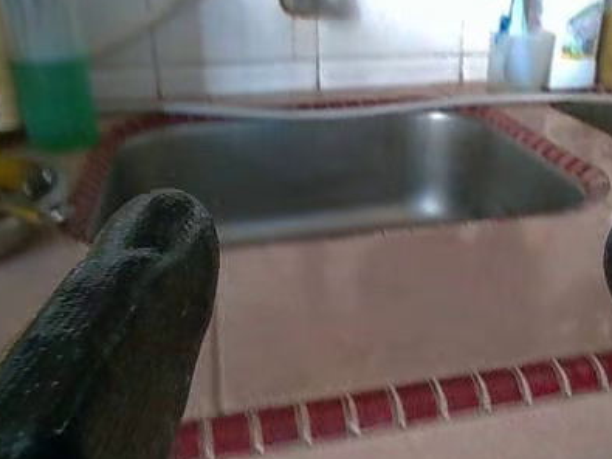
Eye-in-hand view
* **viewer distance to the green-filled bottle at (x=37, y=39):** 0.516m
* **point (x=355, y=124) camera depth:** 0.690m
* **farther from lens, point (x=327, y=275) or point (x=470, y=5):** Point (x=470, y=5)
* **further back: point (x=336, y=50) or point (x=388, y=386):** Point (x=336, y=50)
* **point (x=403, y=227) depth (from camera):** 0.730m
